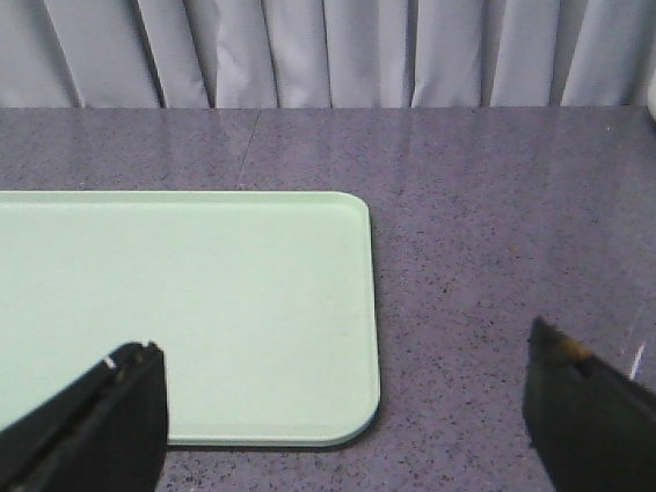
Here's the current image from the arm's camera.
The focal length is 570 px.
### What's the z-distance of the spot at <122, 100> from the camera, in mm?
747 mm

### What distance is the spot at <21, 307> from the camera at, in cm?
41.8 cm

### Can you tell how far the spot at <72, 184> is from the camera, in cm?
57.9 cm

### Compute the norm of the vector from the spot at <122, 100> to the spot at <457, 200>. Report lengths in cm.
46.9 cm

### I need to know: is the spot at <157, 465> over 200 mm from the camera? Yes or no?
No

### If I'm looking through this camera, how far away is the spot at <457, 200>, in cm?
53.8 cm

